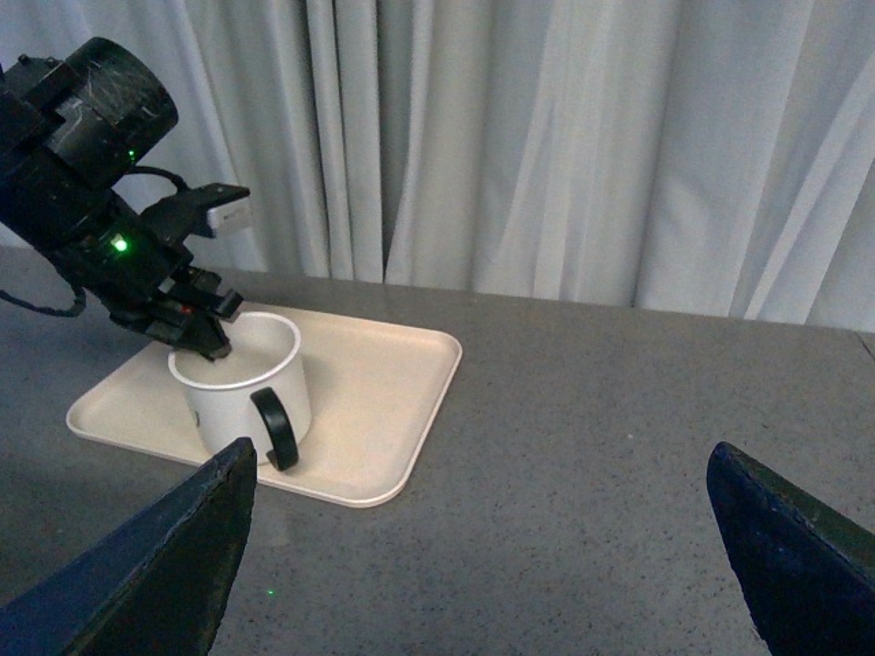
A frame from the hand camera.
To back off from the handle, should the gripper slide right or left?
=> right
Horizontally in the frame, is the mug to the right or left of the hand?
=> left
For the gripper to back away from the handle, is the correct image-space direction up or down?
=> up
